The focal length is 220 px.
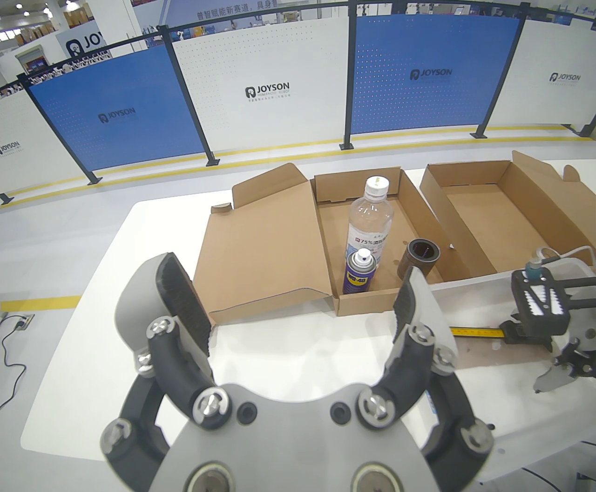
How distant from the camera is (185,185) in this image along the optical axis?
2.20m

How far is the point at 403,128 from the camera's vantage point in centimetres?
233.0

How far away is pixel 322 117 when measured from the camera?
7.300 ft

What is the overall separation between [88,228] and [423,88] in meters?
3.38

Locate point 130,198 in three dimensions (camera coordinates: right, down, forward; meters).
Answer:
(-1.633, -0.574, 2.166)

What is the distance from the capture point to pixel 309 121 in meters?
2.25

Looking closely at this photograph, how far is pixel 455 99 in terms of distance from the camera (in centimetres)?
209.6

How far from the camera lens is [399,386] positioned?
0.217 feet

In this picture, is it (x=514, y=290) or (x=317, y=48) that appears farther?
(x=317, y=48)

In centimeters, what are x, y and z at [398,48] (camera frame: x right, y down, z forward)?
(89.3, -176.5, 178.2)

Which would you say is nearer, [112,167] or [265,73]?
[265,73]

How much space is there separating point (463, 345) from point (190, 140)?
9.085 ft

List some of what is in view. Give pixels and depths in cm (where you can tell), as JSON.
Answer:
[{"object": "clear bottle", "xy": [370, 220]}, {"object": "blue spray can", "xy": [358, 274], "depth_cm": 32.3}, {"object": "black cylinder", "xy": [419, 259], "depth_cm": 34.8}]

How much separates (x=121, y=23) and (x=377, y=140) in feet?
8.42

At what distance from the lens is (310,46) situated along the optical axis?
1.77 metres

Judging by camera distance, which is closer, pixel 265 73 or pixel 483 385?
pixel 483 385

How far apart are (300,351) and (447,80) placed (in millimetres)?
2815

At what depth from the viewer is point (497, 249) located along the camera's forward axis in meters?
0.43
